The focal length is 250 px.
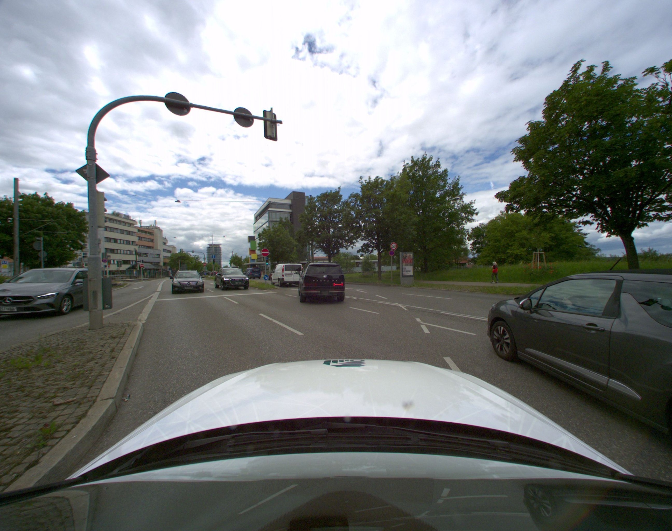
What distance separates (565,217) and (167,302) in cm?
2029

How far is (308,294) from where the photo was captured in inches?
375

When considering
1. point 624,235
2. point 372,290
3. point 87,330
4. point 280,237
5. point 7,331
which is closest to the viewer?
point 87,330

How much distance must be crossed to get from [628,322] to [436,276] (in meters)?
23.9

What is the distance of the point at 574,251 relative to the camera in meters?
43.9

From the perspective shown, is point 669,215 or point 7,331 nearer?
point 7,331

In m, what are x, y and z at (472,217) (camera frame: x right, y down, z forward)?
(13.73, -4.77, 26.19)

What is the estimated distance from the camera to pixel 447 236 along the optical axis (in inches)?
1135

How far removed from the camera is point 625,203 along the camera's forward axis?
10.1 meters

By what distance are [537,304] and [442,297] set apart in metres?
9.65

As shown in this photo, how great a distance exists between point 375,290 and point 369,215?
694 centimetres

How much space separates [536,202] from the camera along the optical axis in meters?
12.0

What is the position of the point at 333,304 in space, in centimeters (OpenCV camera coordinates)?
(-28, 158, 1008)

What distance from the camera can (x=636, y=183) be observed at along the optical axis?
854 centimetres

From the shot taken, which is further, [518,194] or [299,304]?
[518,194]

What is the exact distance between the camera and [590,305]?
2921mm

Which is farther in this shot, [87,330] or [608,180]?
[608,180]

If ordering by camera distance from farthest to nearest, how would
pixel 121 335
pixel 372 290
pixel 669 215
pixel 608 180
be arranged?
pixel 372 290, pixel 669 215, pixel 608 180, pixel 121 335

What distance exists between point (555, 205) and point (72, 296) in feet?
67.8

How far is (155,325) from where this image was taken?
674cm

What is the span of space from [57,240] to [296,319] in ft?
132

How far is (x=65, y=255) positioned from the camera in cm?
3207

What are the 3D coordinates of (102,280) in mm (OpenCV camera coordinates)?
(-5524, 384, 5835)
